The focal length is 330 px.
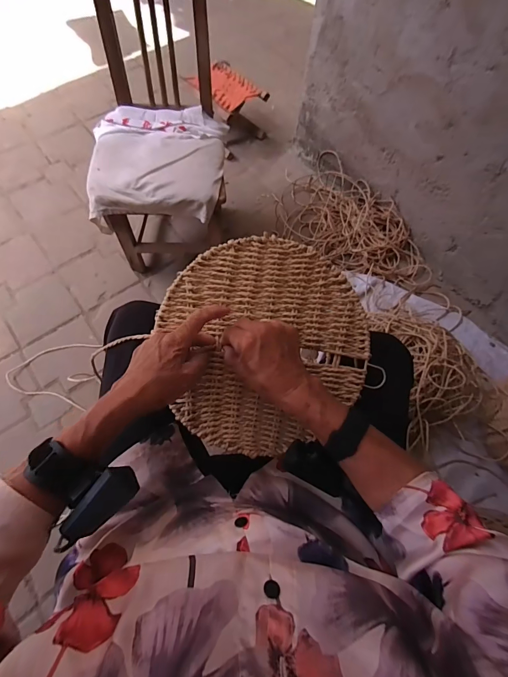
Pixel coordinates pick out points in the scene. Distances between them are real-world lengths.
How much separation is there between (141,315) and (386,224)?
1.039 meters

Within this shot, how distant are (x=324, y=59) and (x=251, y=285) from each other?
107.0 centimetres

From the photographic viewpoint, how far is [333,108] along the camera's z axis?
1154 millimetres

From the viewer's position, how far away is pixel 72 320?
1.038 m

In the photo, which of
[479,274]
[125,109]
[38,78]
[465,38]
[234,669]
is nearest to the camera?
[234,669]

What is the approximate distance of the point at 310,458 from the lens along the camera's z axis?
1.156 ft

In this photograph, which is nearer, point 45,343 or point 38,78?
point 45,343

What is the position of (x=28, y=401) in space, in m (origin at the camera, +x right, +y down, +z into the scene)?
(-0.634, 0.177, 0.933)

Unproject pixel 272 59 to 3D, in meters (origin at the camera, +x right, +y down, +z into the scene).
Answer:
(0.095, -1.474, 1.746)

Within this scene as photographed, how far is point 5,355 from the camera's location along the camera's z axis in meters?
0.980

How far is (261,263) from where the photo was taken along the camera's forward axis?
0.443 m

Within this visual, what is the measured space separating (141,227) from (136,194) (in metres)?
0.293

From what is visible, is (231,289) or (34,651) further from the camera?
(231,289)

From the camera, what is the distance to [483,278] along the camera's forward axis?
1.124 metres

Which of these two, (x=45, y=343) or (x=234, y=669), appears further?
(x=45, y=343)

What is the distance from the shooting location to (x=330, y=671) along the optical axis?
0.209m

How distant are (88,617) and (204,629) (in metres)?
0.084

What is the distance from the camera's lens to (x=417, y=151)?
1025mm

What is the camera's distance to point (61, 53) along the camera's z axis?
186.2 centimetres

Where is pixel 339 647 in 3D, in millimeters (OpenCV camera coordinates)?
(57, 209, 224)

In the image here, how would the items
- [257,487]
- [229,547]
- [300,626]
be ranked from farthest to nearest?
[257,487] > [229,547] > [300,626]

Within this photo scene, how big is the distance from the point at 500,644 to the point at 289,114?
1.944 m

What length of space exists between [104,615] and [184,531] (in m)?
0.106
